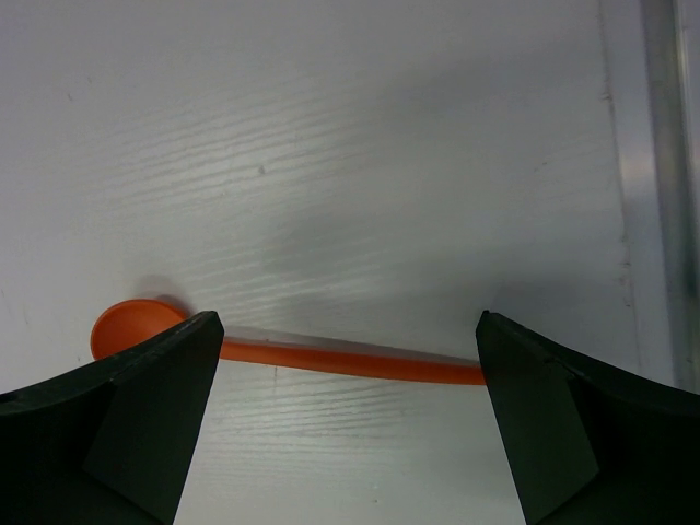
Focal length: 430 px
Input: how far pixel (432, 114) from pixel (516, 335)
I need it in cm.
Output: 7.7 centimetres
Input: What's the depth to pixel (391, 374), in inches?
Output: 6.5 inches
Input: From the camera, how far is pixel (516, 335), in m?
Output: 0.115 metres
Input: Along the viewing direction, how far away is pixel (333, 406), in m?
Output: 0.178 metres
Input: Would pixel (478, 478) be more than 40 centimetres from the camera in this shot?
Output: No
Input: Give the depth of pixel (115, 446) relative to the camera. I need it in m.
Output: 0.084 metres
